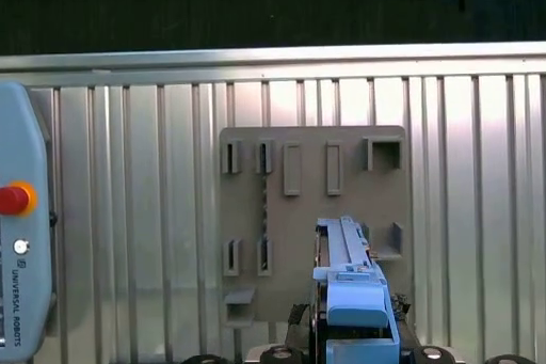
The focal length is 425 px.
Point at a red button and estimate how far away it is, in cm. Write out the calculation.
Location: (10, 200)
Endpoints: (11, 186), (11, 215)
Size in pixels = 215 − 186 = 29 px
Physical size ≈ 2.9 cm
Distance = focal length × physical size / size in pixels = 425 × 2.9 / 29 = 42.5 cm
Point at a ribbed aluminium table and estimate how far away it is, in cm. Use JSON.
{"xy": [515, 205], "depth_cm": 47.9}
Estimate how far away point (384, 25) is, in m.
1.273
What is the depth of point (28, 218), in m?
0.430
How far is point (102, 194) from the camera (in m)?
0.473
